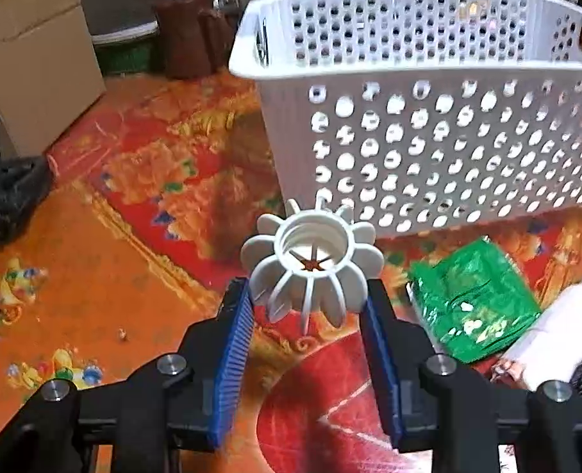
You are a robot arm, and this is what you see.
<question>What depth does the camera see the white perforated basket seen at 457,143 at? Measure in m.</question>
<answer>Roughly 0.181m</answer>
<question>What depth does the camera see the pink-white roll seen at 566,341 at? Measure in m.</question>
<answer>Roughly 0.146m</answer>
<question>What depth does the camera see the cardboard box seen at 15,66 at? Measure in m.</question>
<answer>Roughly 0.316m</answer>
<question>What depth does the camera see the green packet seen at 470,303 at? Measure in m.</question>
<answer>Roughly 0.193m</answer>
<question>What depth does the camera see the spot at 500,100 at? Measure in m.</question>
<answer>Roughly 0.158m</answer>
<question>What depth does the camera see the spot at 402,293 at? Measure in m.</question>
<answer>Roughly 0.220m</answer>
